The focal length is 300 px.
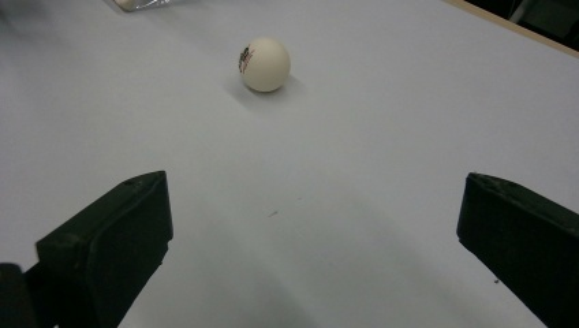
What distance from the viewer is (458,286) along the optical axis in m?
0.156

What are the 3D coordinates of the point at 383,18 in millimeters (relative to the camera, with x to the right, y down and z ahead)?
(107, -166, 338)

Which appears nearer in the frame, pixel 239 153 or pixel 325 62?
pixel 239 153

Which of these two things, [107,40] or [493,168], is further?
[107,40]

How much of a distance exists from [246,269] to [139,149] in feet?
0.341

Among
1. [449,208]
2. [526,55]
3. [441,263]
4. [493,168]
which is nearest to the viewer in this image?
[441,263]

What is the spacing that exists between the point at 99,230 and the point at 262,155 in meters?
0.141

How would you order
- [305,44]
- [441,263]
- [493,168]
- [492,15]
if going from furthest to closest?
1. [492,15]
2. [305,44]
3. [493,168]
4. [441,263]

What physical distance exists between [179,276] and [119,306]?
86mm

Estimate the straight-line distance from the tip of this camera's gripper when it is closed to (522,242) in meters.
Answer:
0.064

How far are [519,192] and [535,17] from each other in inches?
65.16

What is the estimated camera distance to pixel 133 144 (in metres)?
0.190

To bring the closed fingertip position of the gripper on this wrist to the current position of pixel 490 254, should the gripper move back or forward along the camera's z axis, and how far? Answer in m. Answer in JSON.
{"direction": "back", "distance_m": 0.033}

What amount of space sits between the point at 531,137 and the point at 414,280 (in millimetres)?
175

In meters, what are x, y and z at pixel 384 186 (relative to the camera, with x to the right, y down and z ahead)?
(0.061, 0.015, 0.191)

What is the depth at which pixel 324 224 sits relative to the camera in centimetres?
17.0

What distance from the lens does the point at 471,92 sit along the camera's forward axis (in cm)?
26.7

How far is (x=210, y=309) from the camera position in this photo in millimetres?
136

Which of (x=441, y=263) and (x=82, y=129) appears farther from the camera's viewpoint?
(x=82, y=129)

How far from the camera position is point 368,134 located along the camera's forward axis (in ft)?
0.718

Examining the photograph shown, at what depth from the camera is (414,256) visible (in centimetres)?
16.4

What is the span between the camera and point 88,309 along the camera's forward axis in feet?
0.183

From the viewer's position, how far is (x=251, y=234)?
161mm

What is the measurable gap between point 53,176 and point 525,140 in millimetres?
331

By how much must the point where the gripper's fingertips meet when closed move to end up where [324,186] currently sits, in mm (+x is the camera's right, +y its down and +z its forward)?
(13, 8, 74)

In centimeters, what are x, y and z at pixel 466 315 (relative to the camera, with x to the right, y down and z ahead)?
(8.9, 7.6, 14.8)

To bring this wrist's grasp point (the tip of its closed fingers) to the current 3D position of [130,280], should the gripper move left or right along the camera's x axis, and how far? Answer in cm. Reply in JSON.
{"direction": "left", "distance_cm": 4.5}
